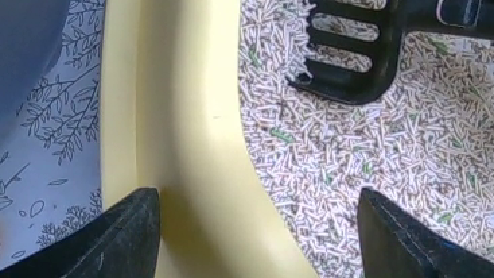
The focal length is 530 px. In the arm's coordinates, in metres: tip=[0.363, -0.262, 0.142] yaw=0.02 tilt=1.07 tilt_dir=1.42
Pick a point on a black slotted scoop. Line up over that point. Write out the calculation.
Black slotted scoop: pixel (419, 4)
Spot straight below the gripper: (196, 210)
Gap right in the picture ≈ 0.085 m
Gap up in the picture ≈ 0.088 m
Picture right, in the arm's axes = (cos(yaw), sin(yaw)) = (cos(0.02), sin(0.02)) = (1.000, 0.020)
Picture up, in the arm's axes = (-sin(yaw), cos(yaw)) = (-0.020, 1.000)
Move = gap right · picture right + gap up · picture up = 0.085 · (1.000, 0.020) + 0.088 · (-0.020, 1.000) = (0.083, 0.090) m
New position = tip + move = (0.363, -0.262) + (0.083, 0.090) = (0.446, -0.172) m
Length of the move = √(0.083² + 0.090²) = 0.122 m
Lined up before the move (within 0.02 m)? 0.122 ≥ 0.02, so no
